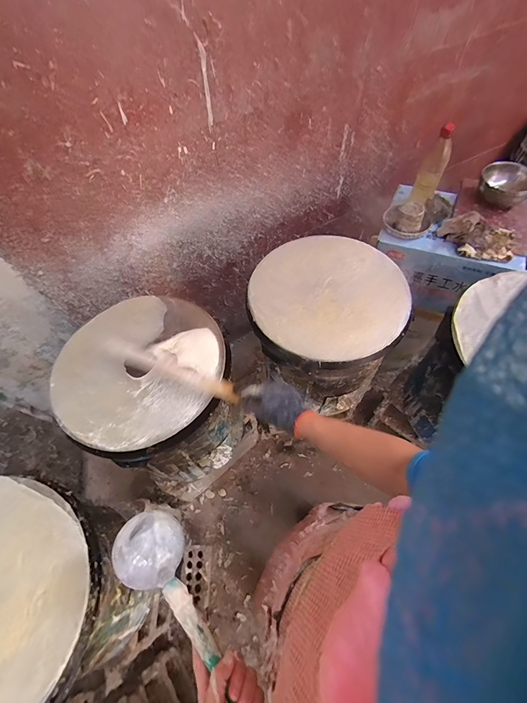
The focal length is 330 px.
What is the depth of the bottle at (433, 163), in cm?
95.4
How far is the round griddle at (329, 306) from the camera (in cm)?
81.5
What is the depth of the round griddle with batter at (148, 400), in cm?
72.8
